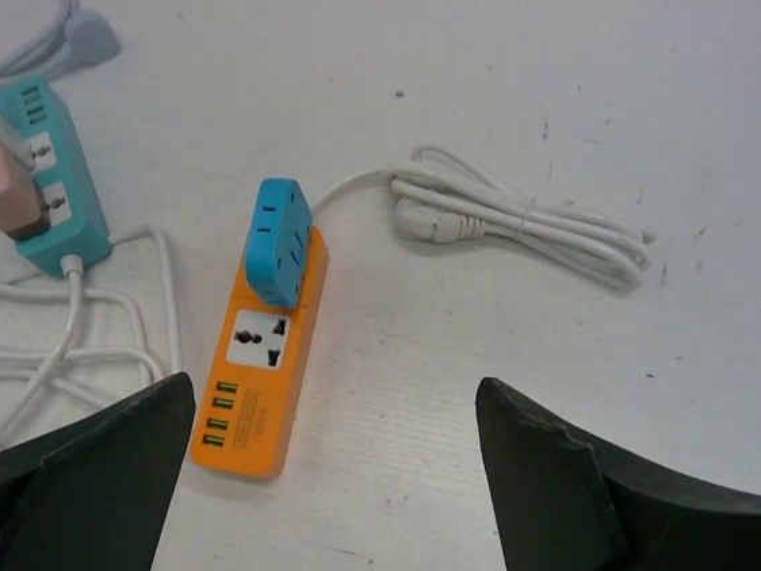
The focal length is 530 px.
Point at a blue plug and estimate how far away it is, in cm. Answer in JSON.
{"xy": [275, 259], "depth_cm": 27.4}
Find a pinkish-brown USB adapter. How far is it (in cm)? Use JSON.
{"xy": [0, 188], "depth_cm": 30.6}
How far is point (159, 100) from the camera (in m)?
0.42
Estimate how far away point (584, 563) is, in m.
0.08
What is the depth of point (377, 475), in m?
0.32
